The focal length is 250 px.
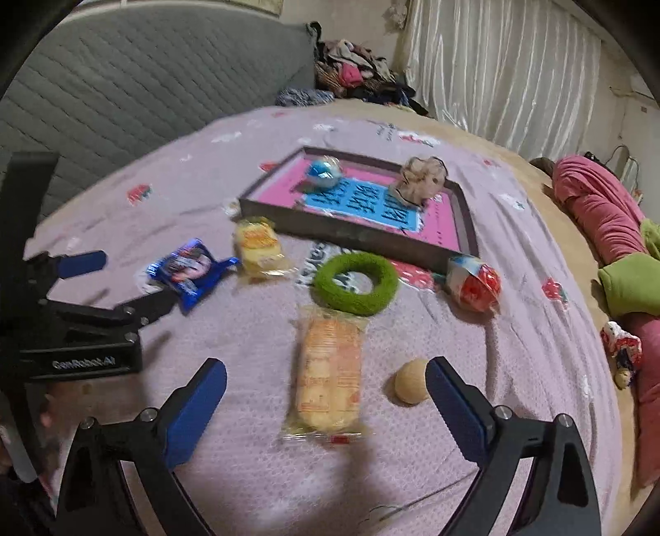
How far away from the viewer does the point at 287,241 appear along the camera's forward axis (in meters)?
0.29

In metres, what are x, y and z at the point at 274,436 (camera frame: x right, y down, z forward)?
(-0.034, 0.093, 0.138)

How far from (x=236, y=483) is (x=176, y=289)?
0.17 m

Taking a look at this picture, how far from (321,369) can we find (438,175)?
0.34 m

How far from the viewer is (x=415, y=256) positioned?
0.904ft

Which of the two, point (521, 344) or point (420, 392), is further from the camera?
point (521, 344)

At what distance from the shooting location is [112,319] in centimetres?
9.6

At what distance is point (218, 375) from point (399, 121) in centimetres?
120.5

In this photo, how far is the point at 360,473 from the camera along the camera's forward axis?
12.6 centimetres

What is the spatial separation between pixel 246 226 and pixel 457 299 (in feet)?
0.78

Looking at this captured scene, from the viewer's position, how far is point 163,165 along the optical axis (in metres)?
0.41

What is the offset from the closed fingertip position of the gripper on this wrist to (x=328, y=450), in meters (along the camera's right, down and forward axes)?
(-0.001, 0.065, 0.006)

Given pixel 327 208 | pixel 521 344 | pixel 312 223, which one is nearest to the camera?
pixel 521 344

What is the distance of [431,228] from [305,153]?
283 mm

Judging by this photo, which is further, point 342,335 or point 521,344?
point 521,344

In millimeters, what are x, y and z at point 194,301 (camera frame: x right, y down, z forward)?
(-119, 12, 204)

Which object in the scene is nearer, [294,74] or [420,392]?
[420,392]

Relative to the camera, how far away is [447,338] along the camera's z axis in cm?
20.4

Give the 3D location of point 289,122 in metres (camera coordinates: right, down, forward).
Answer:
(-0.116, -0.499, 0.639)

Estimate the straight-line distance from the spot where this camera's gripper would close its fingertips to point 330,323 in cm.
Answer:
4.9

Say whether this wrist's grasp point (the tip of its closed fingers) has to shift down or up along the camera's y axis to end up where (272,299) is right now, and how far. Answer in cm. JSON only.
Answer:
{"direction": "up", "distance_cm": 2.6}

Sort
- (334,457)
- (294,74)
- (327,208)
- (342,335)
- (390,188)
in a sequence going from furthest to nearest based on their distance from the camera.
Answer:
1. (294,74)
2. (390,188)
3. (327,208)
4. (342,335)
5. (334,457)

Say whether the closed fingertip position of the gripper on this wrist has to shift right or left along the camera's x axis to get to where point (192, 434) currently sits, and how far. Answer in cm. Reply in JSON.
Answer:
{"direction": "left", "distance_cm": 5.1}

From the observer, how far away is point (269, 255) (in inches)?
9.08

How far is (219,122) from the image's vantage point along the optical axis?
628 millimetres

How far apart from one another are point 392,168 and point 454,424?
44.6 centimetres

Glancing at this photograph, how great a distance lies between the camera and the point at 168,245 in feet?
0.85
